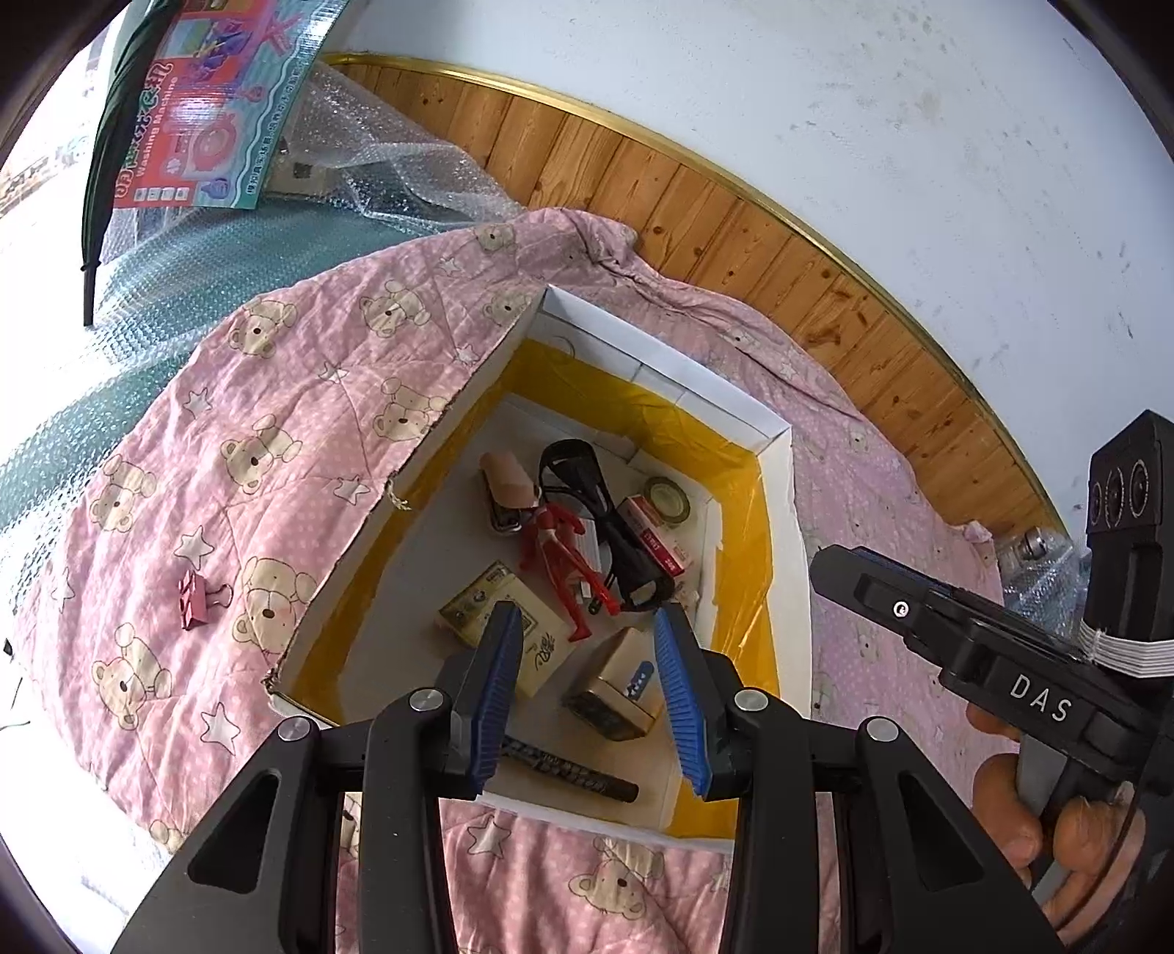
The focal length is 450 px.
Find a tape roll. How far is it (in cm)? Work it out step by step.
Location: (668, 499)
Edges: (651, 477), (684, 521)
Size in pixels = sqrt((684 - 651)^2 + (521 - 477)^2) = 55 px
Physical size: about 4.9 cm
Distance = focal length * physical size / size in pixels = 450 * 4.9 / 55 = 40.1 cm
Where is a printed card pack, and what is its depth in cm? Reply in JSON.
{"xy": [546, 642], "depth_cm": 25.9}
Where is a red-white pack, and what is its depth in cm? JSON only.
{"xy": [658, 534], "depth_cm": 33.9}
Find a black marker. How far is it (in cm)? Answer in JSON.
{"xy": [568, 768], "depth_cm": 22.5}
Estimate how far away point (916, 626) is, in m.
0.107
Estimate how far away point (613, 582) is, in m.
0.318
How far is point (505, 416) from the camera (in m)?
0.371
